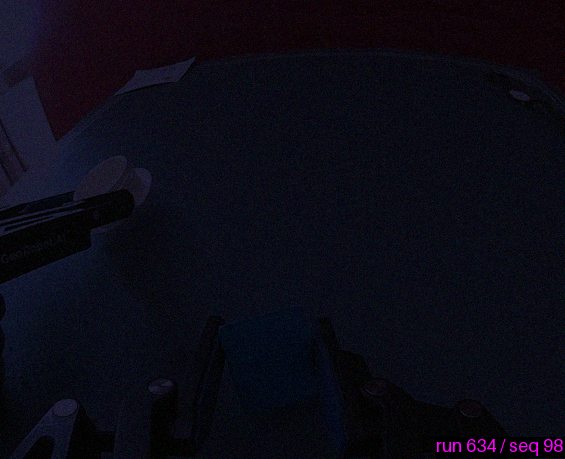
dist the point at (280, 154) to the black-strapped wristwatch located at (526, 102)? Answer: around 316 mm
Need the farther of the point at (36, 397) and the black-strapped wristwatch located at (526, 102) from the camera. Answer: the black-strapped wristwatch located at (526, 102)
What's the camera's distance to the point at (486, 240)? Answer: around 167 mm
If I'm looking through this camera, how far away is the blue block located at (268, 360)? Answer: around 103 mm
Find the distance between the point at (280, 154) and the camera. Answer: around 258 mm
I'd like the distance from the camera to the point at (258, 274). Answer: around 175 mm
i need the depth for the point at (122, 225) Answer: around 223 mm
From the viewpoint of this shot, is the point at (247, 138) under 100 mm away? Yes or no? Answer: no
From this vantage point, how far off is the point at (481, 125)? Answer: around 259 mm
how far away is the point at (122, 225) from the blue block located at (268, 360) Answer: around 174 mm
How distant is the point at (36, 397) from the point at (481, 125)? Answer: around 413 mm
